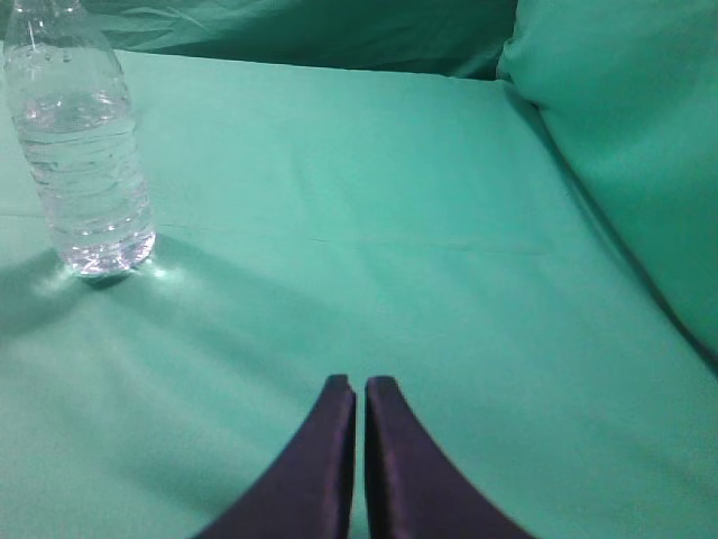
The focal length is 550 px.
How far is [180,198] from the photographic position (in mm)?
413

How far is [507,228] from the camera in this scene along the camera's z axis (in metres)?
0.403

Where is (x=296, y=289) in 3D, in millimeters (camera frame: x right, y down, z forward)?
(-40, 24, 341)

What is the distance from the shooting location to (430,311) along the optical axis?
1.088ft

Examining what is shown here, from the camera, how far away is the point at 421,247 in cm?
38.0

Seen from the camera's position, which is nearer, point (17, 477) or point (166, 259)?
point (17, 477)

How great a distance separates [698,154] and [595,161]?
11.5 cm

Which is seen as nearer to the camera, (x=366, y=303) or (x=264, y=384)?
(x=264, y=384)

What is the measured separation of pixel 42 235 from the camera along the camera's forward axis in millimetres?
368

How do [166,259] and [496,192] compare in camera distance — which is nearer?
[166,259]

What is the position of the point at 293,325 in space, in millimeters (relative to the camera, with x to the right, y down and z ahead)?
(-39, 43, 318)

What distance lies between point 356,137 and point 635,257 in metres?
0.255

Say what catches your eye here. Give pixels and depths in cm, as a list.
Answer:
- wall (628,146): 37.9 cm

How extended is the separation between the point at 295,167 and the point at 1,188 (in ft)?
0.706

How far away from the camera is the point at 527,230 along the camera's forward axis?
0.403m

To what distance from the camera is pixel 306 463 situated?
0.081 meters

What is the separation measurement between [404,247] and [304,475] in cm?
30.6

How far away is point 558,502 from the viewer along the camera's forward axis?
24.3cm
